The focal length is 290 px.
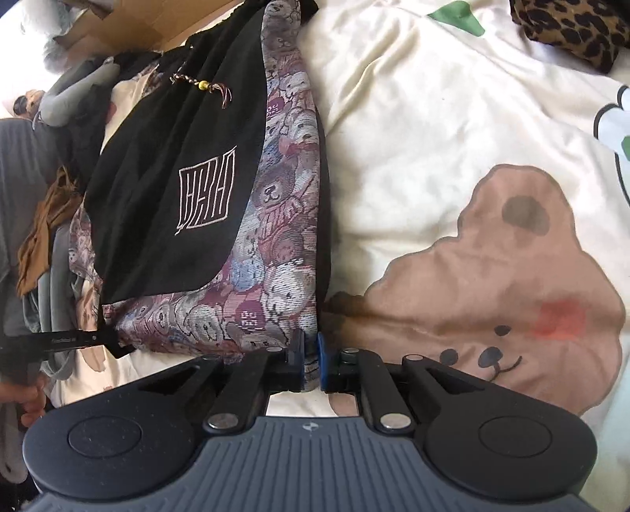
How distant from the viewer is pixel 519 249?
0.461ft

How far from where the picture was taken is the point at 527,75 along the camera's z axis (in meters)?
0.134

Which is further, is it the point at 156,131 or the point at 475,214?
the point at 156,131

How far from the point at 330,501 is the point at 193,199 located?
0.933 feet

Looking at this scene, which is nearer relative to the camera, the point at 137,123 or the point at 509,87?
the point at 509,87

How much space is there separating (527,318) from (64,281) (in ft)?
2.427

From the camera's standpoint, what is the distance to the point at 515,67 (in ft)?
0.456

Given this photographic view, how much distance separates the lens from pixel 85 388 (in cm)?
43.8

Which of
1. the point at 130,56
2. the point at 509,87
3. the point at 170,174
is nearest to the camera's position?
the point at 509,87

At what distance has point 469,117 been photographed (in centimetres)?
16.3

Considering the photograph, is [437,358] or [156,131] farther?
[156,131]

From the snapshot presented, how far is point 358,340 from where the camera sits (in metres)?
0.184

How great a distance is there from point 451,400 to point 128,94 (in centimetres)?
78.9

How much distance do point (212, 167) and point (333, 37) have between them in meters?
0.189

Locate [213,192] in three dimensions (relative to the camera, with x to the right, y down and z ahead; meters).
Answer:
(-0.091, -0.070, 0.254)

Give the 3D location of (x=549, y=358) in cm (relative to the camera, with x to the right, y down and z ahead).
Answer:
(13.7, 5.2, 12.1)

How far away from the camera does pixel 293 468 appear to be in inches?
1.76

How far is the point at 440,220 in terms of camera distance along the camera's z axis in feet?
0.553

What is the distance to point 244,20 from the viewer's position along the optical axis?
0.265 m

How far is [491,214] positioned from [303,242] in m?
0.115

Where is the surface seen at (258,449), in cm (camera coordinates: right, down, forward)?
(-1.1, 3.6, 5.0)

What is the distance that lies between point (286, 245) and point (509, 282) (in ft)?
0.434

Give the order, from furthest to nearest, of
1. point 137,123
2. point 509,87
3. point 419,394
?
point 137,123
point 509,87
point 419,394
